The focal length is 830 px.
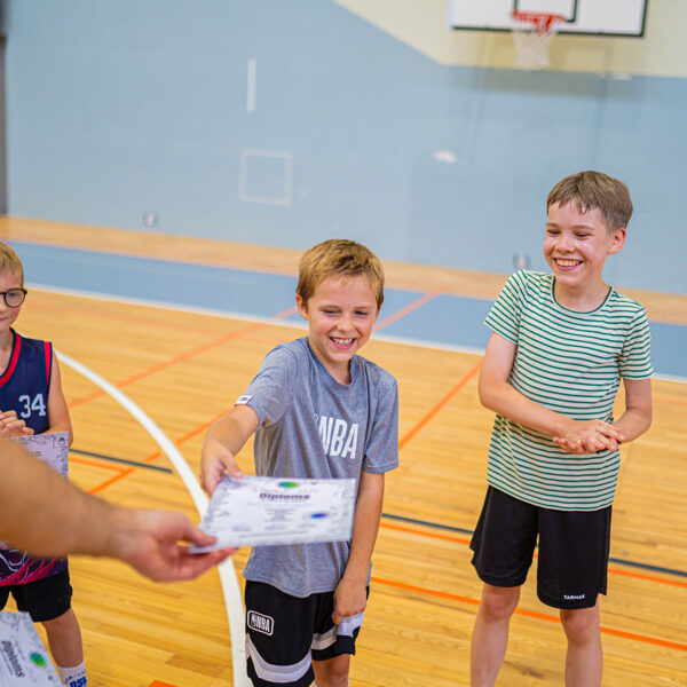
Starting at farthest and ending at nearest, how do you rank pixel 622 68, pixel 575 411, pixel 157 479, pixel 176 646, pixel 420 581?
pixel 622 68 > pixel 157 479 > pixel 420 581 > pixel 176 646 > pixel 575 411

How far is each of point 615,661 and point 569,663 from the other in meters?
0.49

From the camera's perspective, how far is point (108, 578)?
9.18 feet

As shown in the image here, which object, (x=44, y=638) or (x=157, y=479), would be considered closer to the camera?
(x=44, y=638)

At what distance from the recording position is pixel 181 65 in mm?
9836

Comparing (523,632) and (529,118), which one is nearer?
(523,632)

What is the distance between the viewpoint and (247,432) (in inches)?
58.8

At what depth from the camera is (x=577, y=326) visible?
6.43 ft

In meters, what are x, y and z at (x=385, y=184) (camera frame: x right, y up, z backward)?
(0.47, 1.78, -9.35)

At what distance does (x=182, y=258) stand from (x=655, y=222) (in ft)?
16.2

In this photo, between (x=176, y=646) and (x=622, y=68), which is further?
(x=622, y=68)

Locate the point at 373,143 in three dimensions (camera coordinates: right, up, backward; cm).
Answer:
(34, 224, -931)

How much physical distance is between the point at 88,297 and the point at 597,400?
565 centimetres

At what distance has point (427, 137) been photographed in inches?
358

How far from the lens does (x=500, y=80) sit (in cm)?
869

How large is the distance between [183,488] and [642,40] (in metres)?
6.92

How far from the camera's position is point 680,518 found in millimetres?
3479

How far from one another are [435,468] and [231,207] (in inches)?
265

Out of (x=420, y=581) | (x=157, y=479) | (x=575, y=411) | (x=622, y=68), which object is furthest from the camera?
(x=622, y=68)

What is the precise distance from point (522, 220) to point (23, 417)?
751 cm

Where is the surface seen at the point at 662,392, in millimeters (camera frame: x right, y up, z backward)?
(2044, -312, -5328)

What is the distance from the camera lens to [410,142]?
9.17 m

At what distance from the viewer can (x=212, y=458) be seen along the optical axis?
1.31 meters
